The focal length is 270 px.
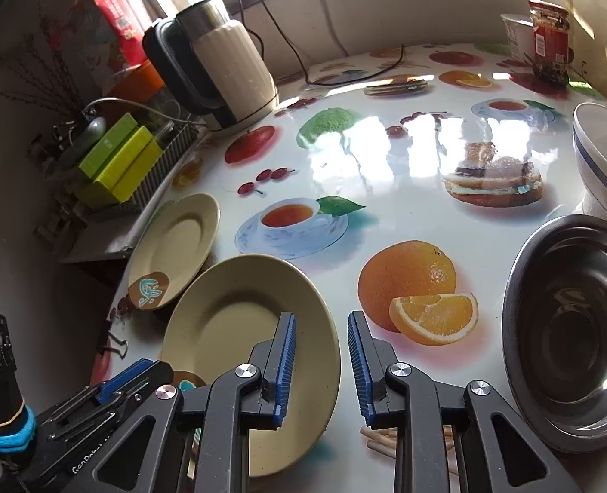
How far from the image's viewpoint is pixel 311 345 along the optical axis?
0.127 metres

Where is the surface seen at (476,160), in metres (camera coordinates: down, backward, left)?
(-0.076, -0.184, -0.149)

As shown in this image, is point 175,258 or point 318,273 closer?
point 318,273

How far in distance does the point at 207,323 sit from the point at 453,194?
207mm

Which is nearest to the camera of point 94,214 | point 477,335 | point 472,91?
point 477,335

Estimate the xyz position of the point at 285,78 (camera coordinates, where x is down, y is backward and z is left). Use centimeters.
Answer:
(-37.0, -49.7, 4.6)

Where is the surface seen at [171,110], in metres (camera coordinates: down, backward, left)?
(-0.313, -0.499, 0.309)

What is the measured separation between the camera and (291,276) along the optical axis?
14.9cm

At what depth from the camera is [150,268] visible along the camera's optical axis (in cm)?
27.3

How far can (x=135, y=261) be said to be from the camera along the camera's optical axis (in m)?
0.282

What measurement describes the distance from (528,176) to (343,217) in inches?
6.53

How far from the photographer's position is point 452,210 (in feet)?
0.560

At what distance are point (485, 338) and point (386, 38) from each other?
583 mm

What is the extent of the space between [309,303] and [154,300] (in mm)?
178

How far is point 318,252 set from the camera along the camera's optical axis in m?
0.199

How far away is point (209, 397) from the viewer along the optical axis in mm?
66

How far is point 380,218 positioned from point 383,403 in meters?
0.149

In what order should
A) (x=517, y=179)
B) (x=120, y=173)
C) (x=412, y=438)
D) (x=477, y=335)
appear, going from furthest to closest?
(x=120, y=173), (x=517, y=179), (x=477, y=335), (x=412, y=438)

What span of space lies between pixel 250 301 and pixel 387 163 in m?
0.166

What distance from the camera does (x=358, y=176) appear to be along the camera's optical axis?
228mm

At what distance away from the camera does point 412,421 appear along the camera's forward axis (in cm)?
5.2

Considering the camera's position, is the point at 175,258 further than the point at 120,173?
No

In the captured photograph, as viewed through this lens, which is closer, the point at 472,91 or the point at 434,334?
the point at 434,334
